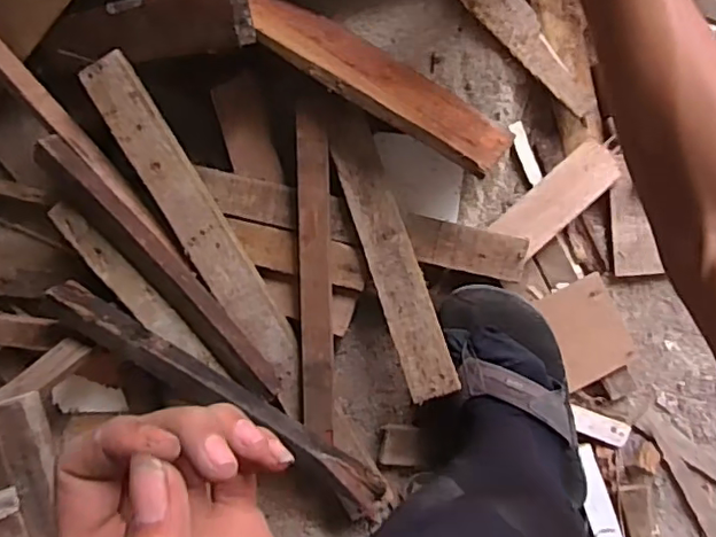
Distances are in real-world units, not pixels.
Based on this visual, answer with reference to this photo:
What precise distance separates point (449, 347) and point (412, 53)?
1.070ft

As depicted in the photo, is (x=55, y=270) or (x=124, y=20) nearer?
(x=124, y=20)

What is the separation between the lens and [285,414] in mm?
685

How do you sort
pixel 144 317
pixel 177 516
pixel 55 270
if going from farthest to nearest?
pixel 55 270, pixel 144 317, pixel 177 516

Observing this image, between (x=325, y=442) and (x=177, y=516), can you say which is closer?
(x=177, y=516)

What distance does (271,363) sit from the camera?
2.290 ft

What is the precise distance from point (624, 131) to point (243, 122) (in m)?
0.453

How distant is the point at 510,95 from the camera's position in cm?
69.6

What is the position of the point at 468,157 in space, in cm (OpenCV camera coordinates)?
(10.4, -10.4, 59.7)

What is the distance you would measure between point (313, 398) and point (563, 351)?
0.903ft

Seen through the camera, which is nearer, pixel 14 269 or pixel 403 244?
pixel 403 244

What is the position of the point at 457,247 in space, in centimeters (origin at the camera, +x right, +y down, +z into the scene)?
(10.3, -2.2, 65.9)

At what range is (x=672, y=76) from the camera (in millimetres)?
362

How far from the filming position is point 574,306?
685 millimetres

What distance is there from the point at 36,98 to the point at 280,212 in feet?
0.947

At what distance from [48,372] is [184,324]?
13.9cm

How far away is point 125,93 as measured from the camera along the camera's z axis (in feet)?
2.232

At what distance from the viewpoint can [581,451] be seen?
694 mm

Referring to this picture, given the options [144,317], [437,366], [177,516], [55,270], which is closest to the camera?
[177,516]

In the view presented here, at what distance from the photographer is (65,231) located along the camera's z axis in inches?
28.03

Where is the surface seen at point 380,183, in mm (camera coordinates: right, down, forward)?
(24, -89, 670)

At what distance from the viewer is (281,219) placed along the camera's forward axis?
2.306 feet

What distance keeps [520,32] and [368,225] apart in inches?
10.38
